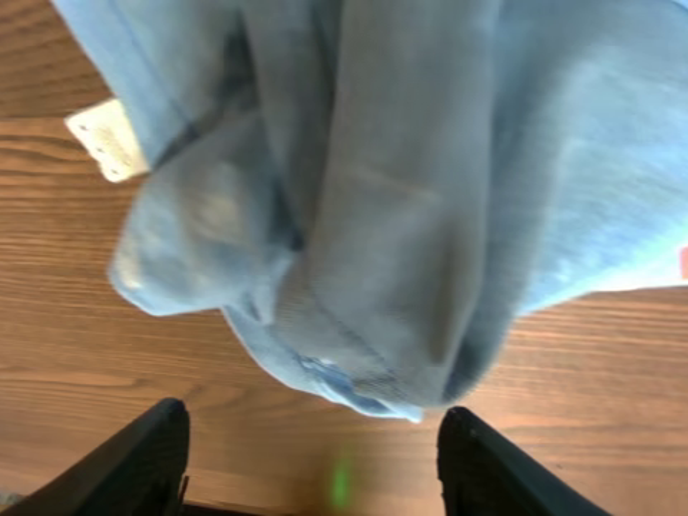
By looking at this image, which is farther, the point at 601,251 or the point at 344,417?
the point at 344,417

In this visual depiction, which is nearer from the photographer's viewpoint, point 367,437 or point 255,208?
point 255,208

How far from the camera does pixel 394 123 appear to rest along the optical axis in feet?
0.369

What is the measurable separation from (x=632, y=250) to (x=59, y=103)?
0.595 feet

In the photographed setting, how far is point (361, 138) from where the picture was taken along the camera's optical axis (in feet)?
0.376

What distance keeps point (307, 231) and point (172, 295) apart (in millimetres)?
60

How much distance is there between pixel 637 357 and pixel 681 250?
7.0 cm

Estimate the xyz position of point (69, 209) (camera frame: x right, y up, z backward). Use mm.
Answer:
(-111, 19, -181)

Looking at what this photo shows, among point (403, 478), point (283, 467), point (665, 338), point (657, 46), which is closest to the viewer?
point (657, 46)

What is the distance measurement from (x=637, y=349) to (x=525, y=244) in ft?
0.301

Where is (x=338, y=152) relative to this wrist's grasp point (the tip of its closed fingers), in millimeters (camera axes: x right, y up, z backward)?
(5, 60, -22)

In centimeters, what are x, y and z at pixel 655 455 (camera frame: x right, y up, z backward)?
(15.3, -9.7, -23.6)

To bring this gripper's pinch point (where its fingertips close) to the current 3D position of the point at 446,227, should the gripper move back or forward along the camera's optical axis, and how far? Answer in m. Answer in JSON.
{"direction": "forward", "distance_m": 0.030}

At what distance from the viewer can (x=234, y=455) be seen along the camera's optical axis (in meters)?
0.319

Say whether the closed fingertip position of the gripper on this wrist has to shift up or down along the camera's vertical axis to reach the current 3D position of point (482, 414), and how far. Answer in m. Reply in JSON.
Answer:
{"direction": "down", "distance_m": 0.044}

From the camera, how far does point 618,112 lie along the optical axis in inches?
4.54

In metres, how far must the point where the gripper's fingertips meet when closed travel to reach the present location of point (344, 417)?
0.173

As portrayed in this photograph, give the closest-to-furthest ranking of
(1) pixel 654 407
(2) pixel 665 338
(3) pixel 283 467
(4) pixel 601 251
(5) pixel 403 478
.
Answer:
(4) pixel 601 251
(2) pixel 665 338
(1) pixel 654 407
(5) pixel 403 478
(3) pixel 283 467

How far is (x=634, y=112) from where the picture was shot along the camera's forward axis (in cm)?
11.5

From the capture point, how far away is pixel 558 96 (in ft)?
0.374

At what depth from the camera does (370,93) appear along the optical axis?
0.110 metres

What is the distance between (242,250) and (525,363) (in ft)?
0.438

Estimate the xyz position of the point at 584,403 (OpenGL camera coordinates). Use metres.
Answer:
(0.108, -0.066, -0.216)

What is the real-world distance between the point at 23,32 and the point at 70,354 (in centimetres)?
18.7

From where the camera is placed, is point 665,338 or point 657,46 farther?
point 665,338

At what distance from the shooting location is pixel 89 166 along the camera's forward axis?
16.4cm

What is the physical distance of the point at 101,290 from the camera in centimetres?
21.3
